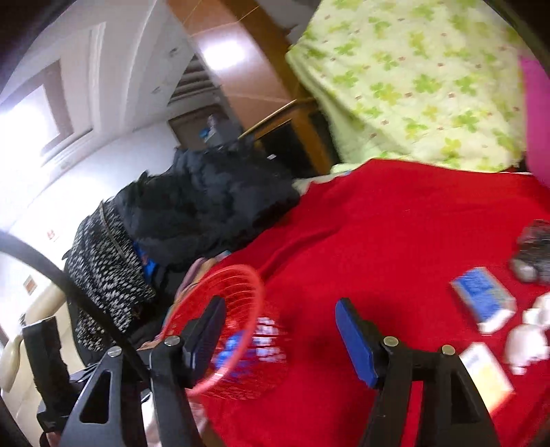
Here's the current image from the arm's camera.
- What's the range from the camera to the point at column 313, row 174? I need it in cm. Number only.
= 102.3
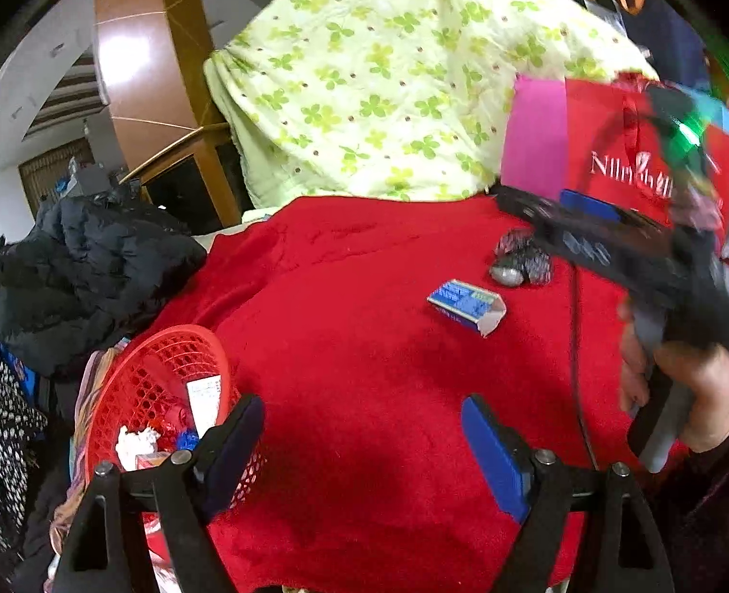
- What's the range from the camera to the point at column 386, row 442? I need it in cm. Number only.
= 27.6
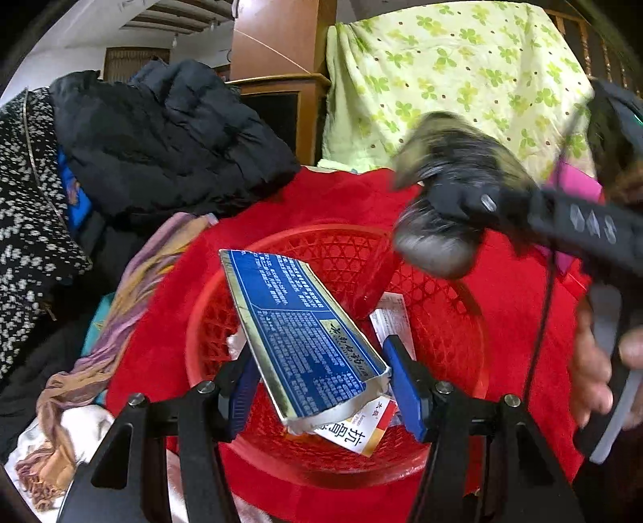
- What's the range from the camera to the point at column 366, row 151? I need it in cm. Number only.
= 97.8
